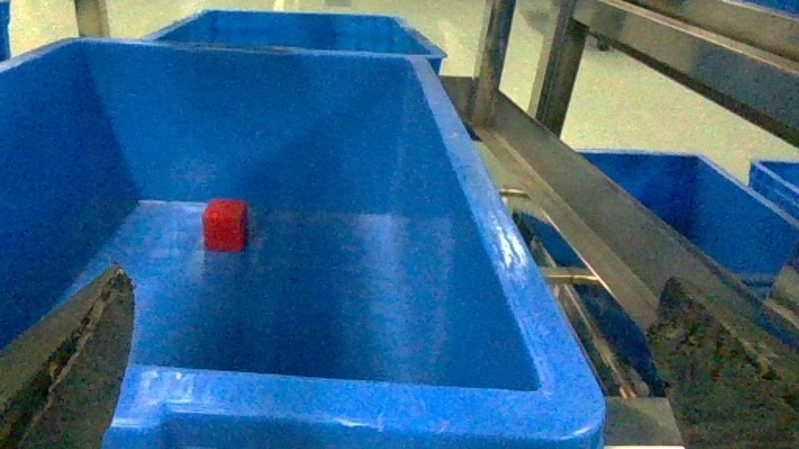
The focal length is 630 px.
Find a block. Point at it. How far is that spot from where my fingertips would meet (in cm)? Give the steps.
Where the fingertips would meet: pixel (391, 296), depth ≈ 10.1 cm
Block: pixel (225, 224), depth ≈ 55.6 cm
Ahead = object depth - fingertip depth = 55.6 - 10.1 = 45.5 cm
Right of the fingertips ≈ -10.6 cm
Down from the fingertips ≈ 3.9 cm
Total distance = √(ahead² + right² + down²) = √(45.5² + (-10.6)² + 3.9²) = 46.9 cm
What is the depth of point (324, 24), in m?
1.023
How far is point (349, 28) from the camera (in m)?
1.022
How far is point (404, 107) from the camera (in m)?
0.604
